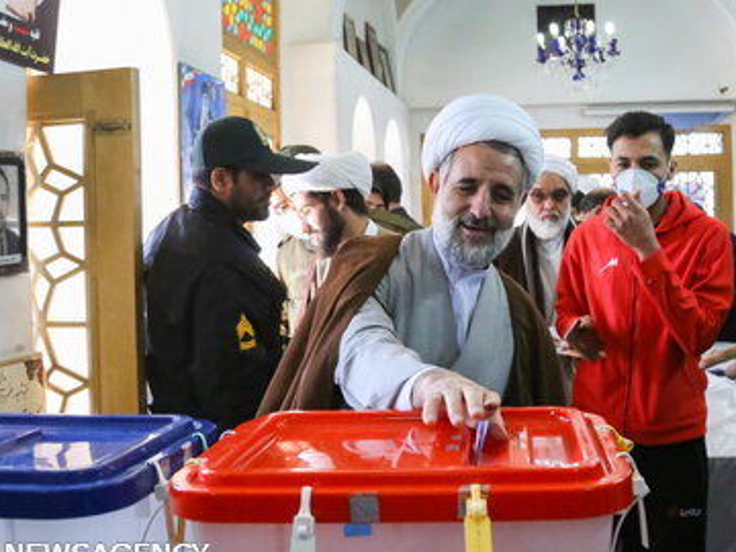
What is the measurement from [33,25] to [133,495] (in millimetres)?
2790

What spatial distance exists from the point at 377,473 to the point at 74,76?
2.76m

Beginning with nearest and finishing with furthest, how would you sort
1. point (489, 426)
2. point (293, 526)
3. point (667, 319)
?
1. point (293, 526)
2. point (489, 426)
3. point (667, 319)

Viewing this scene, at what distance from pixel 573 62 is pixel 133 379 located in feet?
25.3

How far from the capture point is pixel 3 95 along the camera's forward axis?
308cm

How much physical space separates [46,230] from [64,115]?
1.52ft

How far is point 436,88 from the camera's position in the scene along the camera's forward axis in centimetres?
1289

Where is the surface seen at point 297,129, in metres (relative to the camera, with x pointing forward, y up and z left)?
(8.27, 1.49, 0.70)

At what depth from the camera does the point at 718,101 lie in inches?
479

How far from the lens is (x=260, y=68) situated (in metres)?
7.51

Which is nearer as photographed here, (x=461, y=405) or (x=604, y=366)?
(x=461, y=405)

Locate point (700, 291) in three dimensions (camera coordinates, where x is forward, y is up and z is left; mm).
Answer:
(1983, -41, -845)

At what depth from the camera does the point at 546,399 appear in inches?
58.2

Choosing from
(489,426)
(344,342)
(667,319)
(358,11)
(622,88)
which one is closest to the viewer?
(489,426)

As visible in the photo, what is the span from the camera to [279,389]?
5.09 feet

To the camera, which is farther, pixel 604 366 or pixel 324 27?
pixel 324 27

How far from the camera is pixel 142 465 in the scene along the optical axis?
3.15 ft

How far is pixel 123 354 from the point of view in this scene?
297 cm

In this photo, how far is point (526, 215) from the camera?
293cm

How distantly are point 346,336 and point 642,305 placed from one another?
37.1 inches

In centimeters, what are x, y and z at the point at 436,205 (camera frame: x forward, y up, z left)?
(148, 13, -13)

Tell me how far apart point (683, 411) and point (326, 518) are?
147 centimetres

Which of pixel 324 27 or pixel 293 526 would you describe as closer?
pixel 293 526
